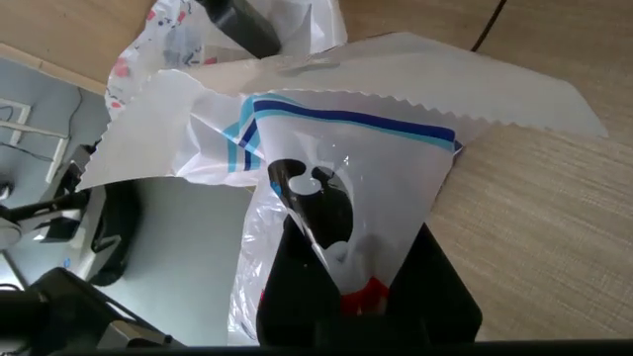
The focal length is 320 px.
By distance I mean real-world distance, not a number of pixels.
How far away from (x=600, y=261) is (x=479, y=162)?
4.76 inches

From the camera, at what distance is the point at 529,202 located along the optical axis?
286mm

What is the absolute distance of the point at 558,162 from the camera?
28.2 centimetres

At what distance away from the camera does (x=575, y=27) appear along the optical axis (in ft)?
0.957

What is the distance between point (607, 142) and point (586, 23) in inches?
4.40

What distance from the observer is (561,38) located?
0.295m

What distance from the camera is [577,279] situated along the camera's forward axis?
26.4 cm

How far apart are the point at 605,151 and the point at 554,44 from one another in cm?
10.7

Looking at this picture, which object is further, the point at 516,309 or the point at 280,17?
the point at 280,17

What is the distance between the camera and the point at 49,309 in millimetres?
492

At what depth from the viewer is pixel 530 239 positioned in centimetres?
28.2

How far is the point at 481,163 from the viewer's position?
31.0 centimetres

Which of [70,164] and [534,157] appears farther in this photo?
[70,164]

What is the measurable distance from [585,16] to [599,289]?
23.8 centimetres

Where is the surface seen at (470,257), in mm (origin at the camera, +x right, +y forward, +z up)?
(146, 302, -75)

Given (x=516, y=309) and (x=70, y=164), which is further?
(x=70, y=164)

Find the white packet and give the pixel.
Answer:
(346, 147)

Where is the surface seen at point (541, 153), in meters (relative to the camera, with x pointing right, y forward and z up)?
(0.204, 0.288, 0.022)
